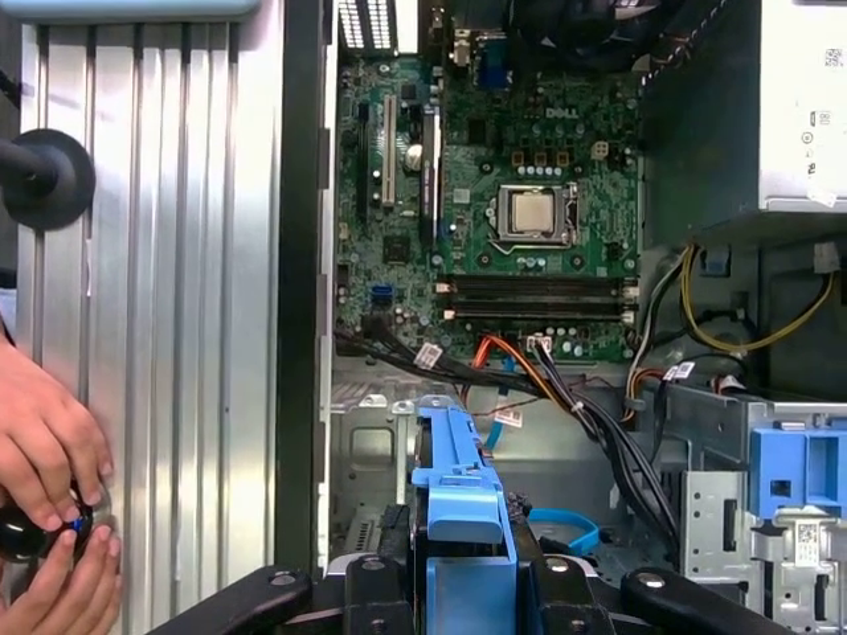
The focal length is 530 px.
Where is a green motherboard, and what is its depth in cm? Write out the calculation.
Pixel: (490, 199)
Edges: (483, 332), (492, 87)
Span in pixels = √((492 - 483)² + (332 - 87)²) = 245 px
Physical span ≈ 19.9 cm
Depth = focal length × physical span / span in pixels = 530 × 19.9 / 245 = 43.0 cm
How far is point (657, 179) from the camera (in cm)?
41.0
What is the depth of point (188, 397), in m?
0.440
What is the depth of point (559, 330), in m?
0.413
